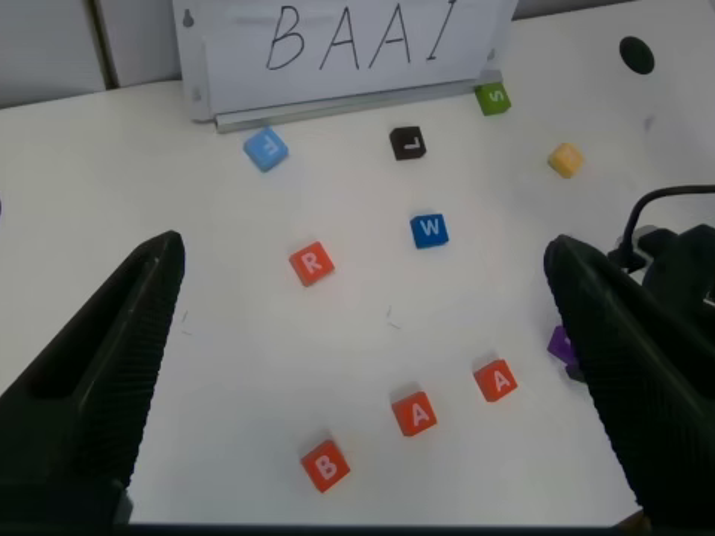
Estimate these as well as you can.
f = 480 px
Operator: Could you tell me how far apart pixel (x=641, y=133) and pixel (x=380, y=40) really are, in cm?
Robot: 39 centimeters
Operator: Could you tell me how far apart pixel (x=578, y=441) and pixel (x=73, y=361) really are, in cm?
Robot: 51 centimeters
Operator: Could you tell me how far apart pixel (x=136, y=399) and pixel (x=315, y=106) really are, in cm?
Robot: 42 centimeters
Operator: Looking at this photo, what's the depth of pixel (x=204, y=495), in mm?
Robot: 366 millimeters
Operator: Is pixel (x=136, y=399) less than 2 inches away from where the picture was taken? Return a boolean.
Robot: false
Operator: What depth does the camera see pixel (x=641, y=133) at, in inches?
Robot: 25 inches
